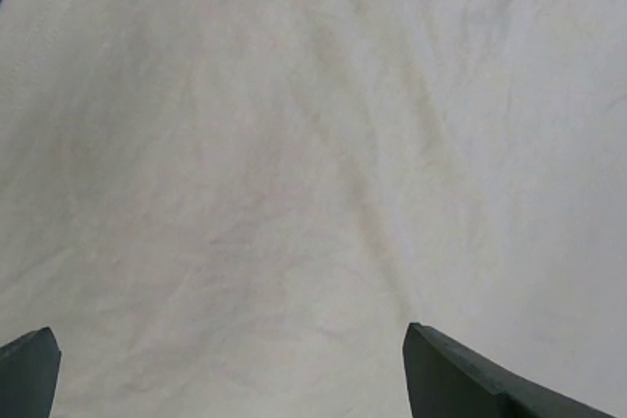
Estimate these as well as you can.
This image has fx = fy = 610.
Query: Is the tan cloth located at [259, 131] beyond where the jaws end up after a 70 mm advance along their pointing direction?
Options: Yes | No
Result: Yes
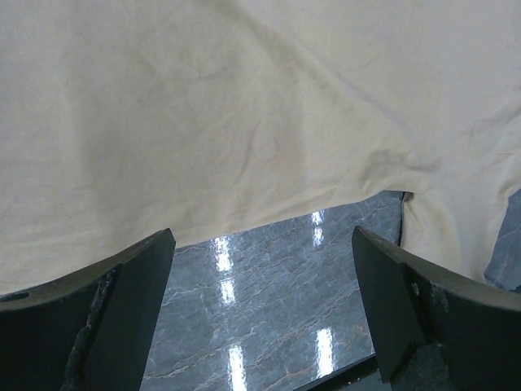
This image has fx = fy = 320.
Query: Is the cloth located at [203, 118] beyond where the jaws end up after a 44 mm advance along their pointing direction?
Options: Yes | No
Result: Yes
